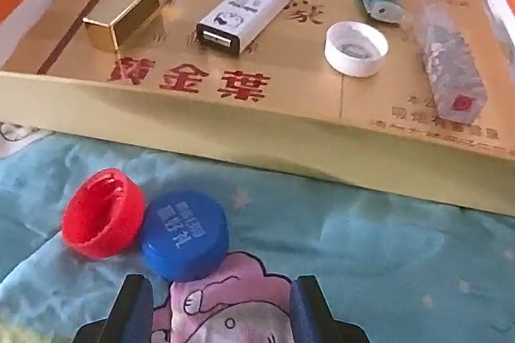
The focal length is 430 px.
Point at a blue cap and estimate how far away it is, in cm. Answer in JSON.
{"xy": [184, 234], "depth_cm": 13.6}
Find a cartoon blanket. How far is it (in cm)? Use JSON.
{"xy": [443, 325], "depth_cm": 12.6}
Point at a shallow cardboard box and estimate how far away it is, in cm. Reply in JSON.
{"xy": [232, 143], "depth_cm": 15.8}
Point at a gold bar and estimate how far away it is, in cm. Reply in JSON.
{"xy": [129, 4], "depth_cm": 20.7}
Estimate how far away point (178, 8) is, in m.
0.231
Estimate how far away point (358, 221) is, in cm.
15.1
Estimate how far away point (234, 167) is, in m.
0.166
